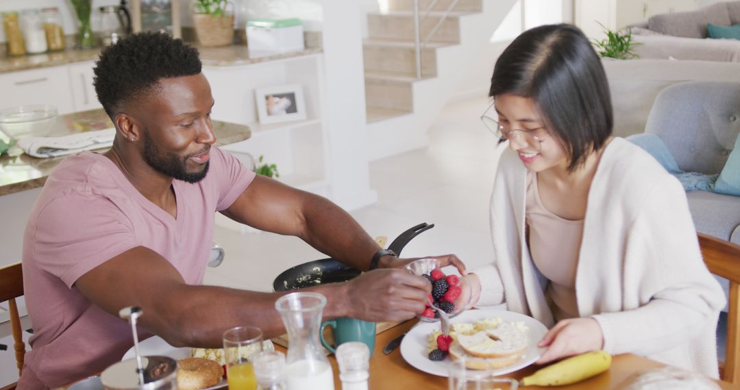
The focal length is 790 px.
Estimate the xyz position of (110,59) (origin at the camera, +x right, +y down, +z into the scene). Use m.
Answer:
(-0.53, -0.27, 1.60)

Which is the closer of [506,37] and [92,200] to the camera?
[92,200]

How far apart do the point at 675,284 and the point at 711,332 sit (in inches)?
6.7

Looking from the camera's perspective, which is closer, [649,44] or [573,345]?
[573,345]

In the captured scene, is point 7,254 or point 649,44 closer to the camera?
point 7,254

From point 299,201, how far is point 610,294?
805 millimetres

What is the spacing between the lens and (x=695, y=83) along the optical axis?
3414mm

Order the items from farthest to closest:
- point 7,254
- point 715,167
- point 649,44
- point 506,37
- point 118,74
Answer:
point 506,37 > point 649,44 > point 715,167 > point 7,254 > point 118,74

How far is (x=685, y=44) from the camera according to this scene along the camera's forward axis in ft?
21.3

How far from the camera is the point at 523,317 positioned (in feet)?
4.83

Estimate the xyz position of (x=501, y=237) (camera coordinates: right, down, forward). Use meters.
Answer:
(0.29, 0.09, 1.72)

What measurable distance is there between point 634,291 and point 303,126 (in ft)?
11.3

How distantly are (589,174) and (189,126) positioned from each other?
32.0 inches

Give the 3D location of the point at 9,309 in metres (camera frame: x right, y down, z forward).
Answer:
(-0.77, 0.24, 1.68)

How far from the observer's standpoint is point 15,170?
7.79 feet

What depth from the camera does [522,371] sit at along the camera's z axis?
130 centimetres

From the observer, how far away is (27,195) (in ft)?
9.16

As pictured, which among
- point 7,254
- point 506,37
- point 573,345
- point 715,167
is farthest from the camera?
point 506,37

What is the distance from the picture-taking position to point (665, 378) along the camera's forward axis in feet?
3.43

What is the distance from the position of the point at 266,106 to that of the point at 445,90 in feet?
7.15

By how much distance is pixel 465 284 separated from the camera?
1.60 metres

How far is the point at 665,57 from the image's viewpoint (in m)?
6.38

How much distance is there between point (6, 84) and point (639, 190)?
3747 mm
